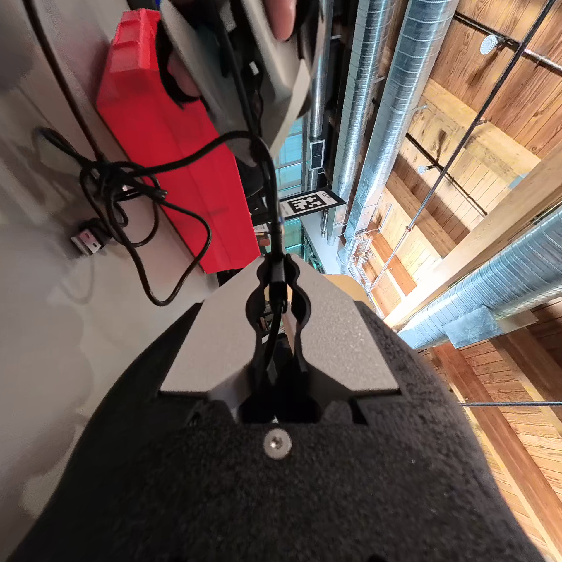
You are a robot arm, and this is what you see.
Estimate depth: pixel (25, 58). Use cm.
13.4 cm

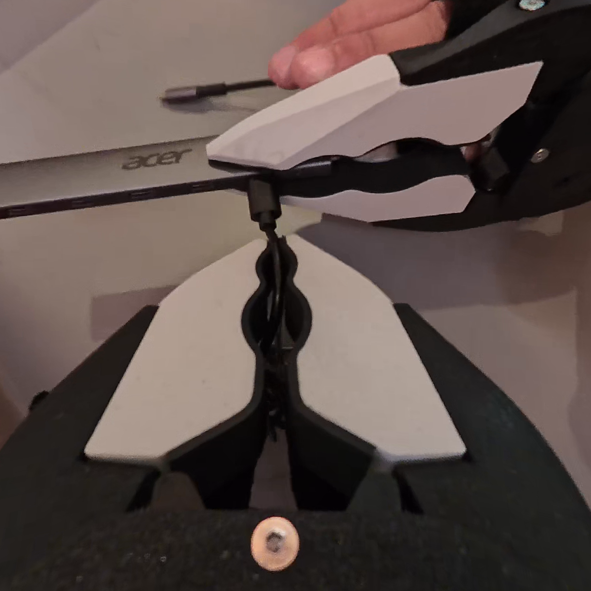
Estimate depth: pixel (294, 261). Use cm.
11.3 cm

